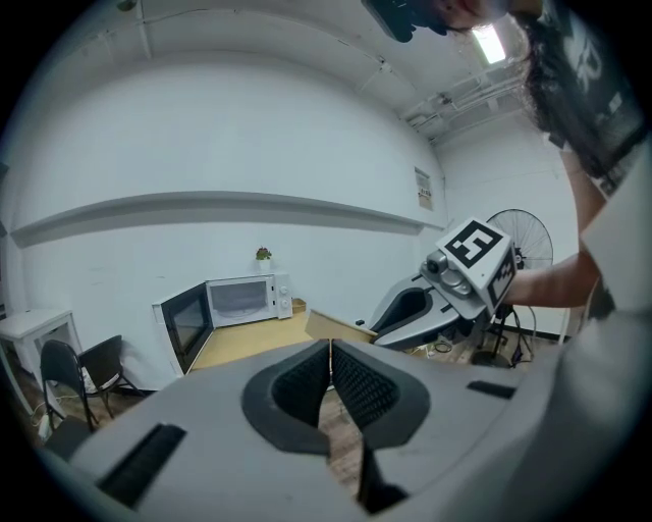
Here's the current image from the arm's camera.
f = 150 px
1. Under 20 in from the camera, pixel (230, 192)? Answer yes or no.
no
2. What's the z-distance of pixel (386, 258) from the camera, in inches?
about 63.7 in
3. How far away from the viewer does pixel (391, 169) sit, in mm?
about 1449 mm
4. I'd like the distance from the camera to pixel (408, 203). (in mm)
about 1563 mm
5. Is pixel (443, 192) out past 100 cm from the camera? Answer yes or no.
yes
